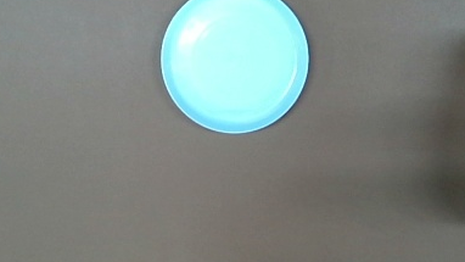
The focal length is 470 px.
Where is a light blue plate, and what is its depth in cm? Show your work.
Position in the image: (234, 44)
Edge pixels: (182, 111), (287, 6)
Size in the image = sqrt((287 - 182)^2 + (111 - 6)^2) = 148 px
Physical size: about 18.6 cm
Distance from the camera = focal length * physical size / size in the image = 470 * 18.6 / 148 = 59.1 cm
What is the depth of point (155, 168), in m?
0.636
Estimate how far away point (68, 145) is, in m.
0.637
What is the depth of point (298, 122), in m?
0.620
